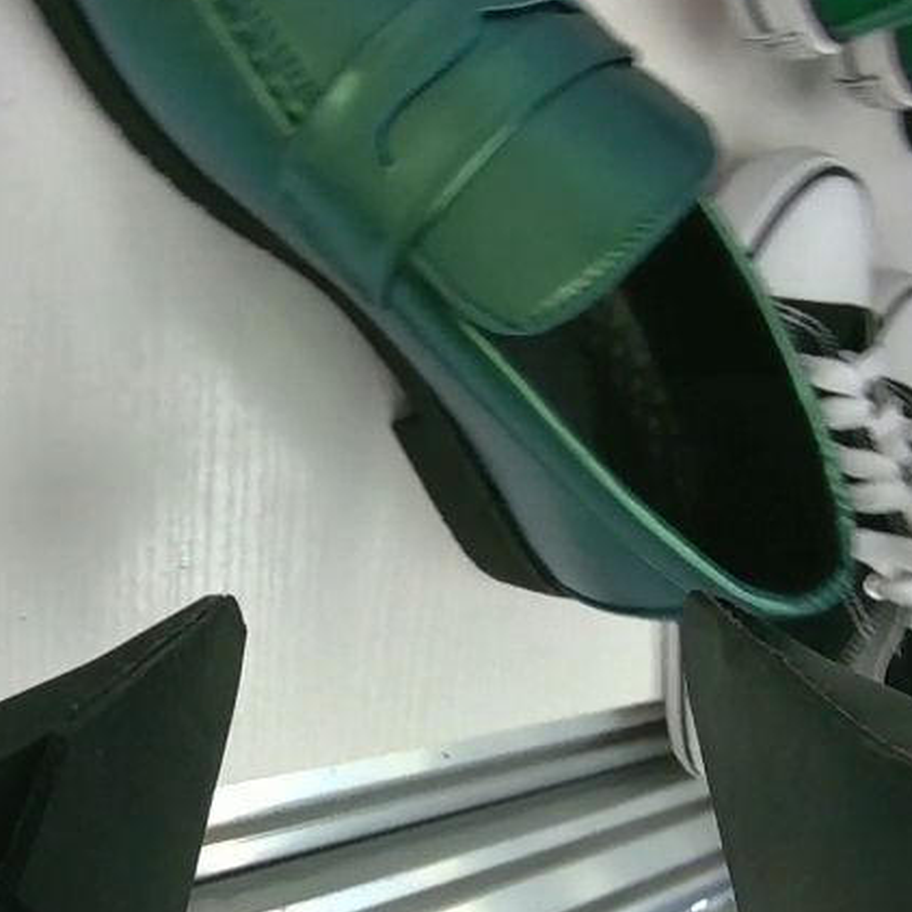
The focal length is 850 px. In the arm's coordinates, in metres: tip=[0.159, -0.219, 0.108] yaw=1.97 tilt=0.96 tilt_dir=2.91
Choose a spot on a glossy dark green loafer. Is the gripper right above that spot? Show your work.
Glossy dark green loafer: at (452, 152)
Going straight down, the gripper lands at: (228, 537)
Gap right in the image: about 0.010 m
Gap up in the image: about 0.081 m
Image right, in the arm's axes = (cos(yaw), sin(yaw)) = (cos(1.97), sin(1.97)) = (-0.389, 0.921)
Image up, in the arm's axes = (-sin(yaw), cos(yaw)) = (-0.921, -0.389)
Move = gap right * image right + gap up * image up = 0.010 * (-0.389, 0.921) + 0.081 * (-0.921, -0.389) = (-0.078, -0.022) m
Goal = tip + move = (0.159, -0.219) + (-0.078, -0.022) = (0.081, -0.241) m
Distance to move = sqrt((-0.078)^2 + (-0.022)^2) = 0.081 m
Lined up (within 0.02 m)? 0.081 >= 0.02, so no
